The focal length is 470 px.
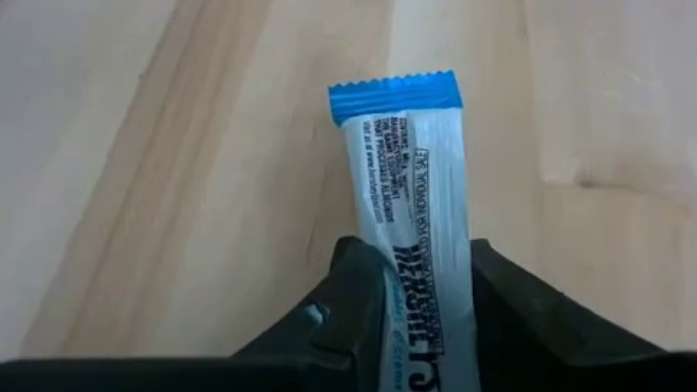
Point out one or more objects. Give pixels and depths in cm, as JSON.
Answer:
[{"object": "blue-and-white candy bar", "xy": [408, 201], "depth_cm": 9.1}]

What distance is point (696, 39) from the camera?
148mm

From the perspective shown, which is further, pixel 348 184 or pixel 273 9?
pixel 273 9

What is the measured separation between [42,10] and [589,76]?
0.608 feet

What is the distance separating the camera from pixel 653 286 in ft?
0.351

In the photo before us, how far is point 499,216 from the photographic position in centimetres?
11.9

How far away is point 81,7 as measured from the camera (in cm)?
16.7

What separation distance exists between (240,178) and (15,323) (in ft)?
0.195

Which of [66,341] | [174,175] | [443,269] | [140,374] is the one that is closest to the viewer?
[140,374]

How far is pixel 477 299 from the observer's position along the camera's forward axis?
86mm

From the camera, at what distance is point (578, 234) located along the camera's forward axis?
115 millimetres

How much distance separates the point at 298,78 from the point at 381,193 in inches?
2.68

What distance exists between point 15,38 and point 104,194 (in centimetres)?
7.6

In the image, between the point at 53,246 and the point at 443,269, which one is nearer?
the point at 443,269

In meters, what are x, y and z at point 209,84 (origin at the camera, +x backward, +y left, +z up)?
(-0.146, 0.042, 0.034)

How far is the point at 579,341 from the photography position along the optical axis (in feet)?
0.199

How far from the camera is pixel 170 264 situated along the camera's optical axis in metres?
0.117

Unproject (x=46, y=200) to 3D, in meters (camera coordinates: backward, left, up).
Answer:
(-0.128, 0.078, -0.001)
